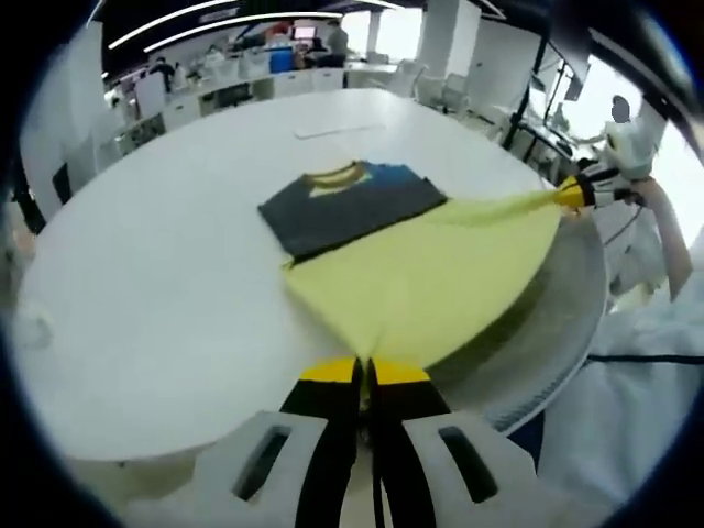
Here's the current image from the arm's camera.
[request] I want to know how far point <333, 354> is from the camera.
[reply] 0.241 m or so.
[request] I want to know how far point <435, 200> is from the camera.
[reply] 0.417 m or so.
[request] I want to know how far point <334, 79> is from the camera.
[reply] 2.036 m or so.
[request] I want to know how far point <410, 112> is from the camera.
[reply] 0.851 m or so.
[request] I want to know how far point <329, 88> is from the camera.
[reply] 2.088 m or so.
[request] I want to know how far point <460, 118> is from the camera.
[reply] 3.625 m or so.
